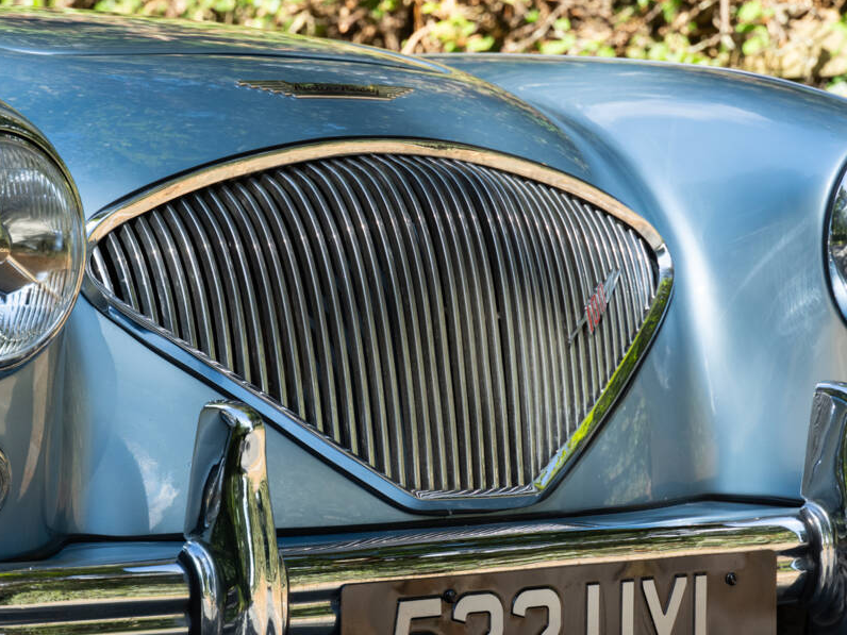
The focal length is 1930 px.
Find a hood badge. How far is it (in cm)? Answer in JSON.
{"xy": [325, 90], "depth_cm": 180.5}
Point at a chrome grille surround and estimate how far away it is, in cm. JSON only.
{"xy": [400, 276], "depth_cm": 169.1}
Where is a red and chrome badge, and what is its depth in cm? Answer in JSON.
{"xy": [597, 304], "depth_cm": 181.8}
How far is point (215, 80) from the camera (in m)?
1.775
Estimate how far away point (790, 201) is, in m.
1.902
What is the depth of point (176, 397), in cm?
155.7
